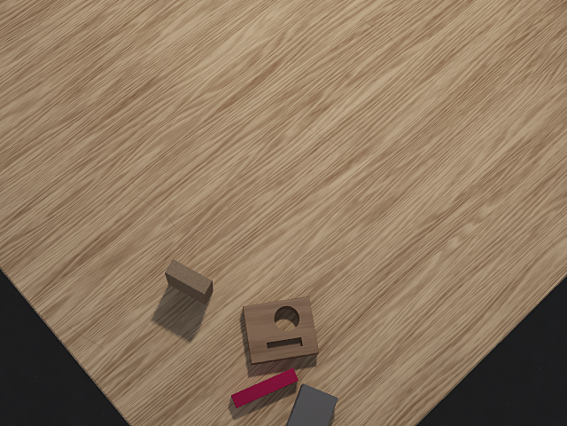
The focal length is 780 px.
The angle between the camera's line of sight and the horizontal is 73 degrees.
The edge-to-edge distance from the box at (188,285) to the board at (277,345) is 4 cm.
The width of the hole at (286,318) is 3 cm.
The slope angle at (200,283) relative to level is 0 degrees.
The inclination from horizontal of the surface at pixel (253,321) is 0 degrees.
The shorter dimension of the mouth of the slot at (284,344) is 1 cm.
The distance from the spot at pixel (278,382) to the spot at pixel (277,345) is 4 cm.
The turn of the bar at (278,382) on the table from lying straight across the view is 24 degrees.
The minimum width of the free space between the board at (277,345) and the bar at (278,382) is 1 cm.
